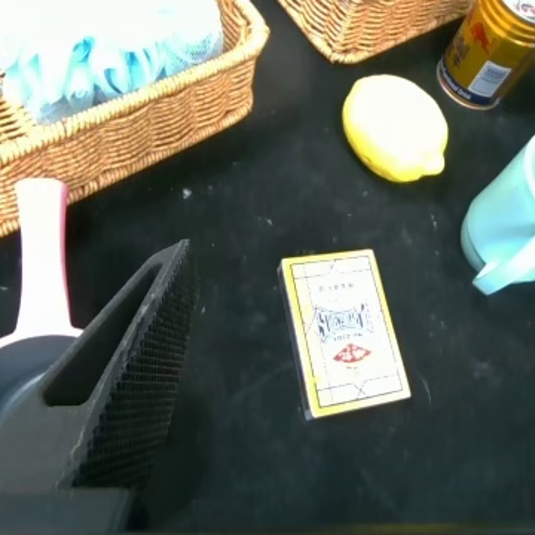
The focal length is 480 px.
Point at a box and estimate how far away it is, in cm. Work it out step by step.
Position in the image: (345, 330)
Edge pixels: (331, 252), (359, 409)
Size in the image = sqrt((359 - 331)**2 + (409 - 252)**2) = 159 px
Actual size ~ 9.8 cm
Distance from the camera = focal length * actual size / size in the image = 480 * 9.8 / 159 = 29.6 cm
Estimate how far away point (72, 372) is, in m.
0.074
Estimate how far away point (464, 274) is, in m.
0.350
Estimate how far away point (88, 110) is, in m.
0.244
